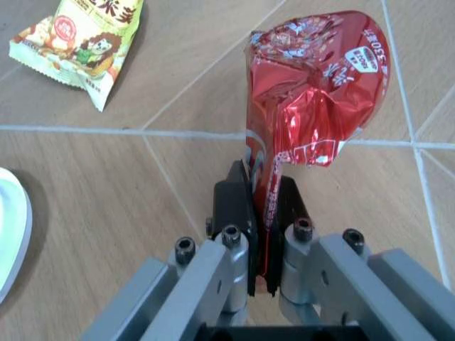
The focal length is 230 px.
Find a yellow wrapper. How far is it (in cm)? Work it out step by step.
Location: (78, 46)
Edges: (42, 20), (125, 57)
Apparent size = √((125 - 42)² + (57 - 20)²) = 91 px
Actual size ≈ 8.5 cm
Distance from the camera = focal length × actual size / apparent size = 230 × 8.5 / 91 = 21.5 cm
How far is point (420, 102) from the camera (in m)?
0.171
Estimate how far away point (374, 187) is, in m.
0.155
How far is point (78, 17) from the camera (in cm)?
21.5
